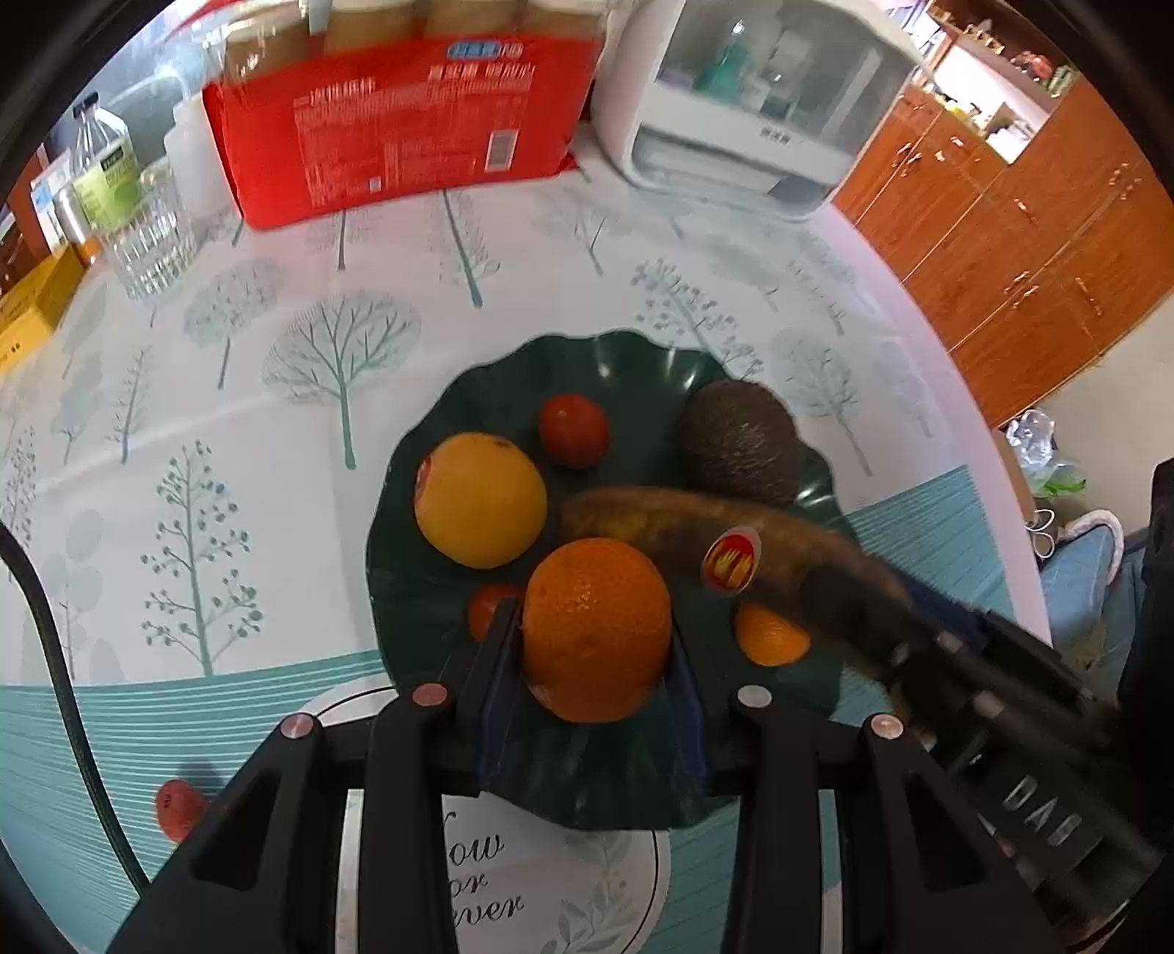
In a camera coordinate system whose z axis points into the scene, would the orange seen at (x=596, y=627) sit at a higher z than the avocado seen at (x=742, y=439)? no
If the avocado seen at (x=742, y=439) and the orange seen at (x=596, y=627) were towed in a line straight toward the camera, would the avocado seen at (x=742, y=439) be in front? no
